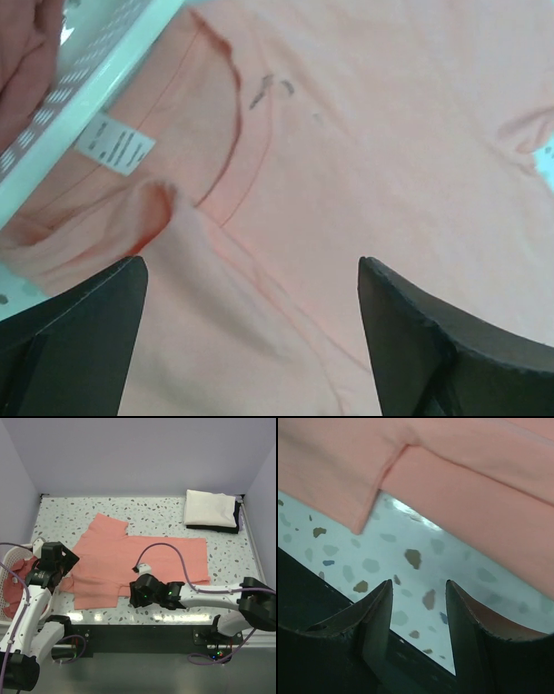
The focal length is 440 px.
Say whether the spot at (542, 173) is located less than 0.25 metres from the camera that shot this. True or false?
false
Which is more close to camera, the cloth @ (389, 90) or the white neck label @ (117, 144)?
white neck label
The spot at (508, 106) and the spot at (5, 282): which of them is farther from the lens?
spot at (508, 106)
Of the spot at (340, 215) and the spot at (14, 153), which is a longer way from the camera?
spot at (340, 215)
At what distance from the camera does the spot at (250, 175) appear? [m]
0.277
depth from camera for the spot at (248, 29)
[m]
0.261
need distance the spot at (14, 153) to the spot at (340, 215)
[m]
0.207
